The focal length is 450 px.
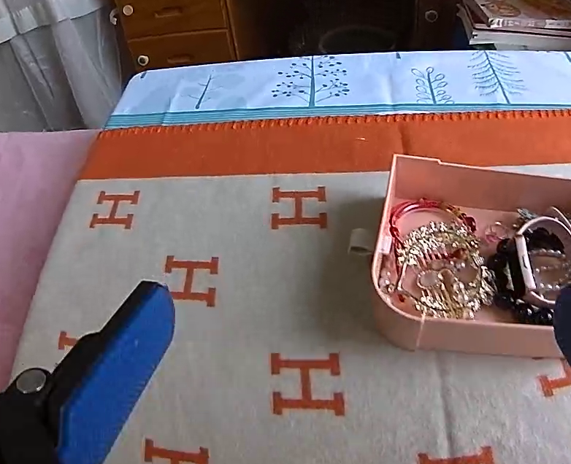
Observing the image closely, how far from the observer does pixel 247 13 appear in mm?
1167

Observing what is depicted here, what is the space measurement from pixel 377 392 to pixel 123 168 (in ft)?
1.036

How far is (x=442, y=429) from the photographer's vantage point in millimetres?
247

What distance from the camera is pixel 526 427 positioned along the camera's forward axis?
0.234 meters

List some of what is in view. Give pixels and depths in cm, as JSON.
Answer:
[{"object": "pink tray", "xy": [516, 179], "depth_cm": 30.1}, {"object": "white watch", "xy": [542, 249], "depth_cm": 29.9}, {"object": "gold hairpiece", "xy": [447, 274], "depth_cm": 29.2}]

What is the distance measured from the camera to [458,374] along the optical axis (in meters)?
0.265

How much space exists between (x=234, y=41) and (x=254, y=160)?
876 millimetres

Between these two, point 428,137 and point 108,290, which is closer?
point 108,290

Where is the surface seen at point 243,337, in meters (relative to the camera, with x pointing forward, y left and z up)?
(0.308, 0.030, -0.074)

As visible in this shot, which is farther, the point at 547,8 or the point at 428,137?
the point at 547,8

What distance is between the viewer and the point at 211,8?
107.1cm

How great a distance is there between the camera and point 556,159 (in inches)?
13.94

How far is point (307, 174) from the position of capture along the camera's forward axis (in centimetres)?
39.1

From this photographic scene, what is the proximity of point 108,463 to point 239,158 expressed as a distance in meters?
0.287

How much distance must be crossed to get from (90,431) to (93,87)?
1352 mm

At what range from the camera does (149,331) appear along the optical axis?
0.106 meters

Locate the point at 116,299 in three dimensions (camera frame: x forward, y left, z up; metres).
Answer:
(0.340, 0.136, -0.057)

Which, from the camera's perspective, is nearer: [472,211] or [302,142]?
[472,211]
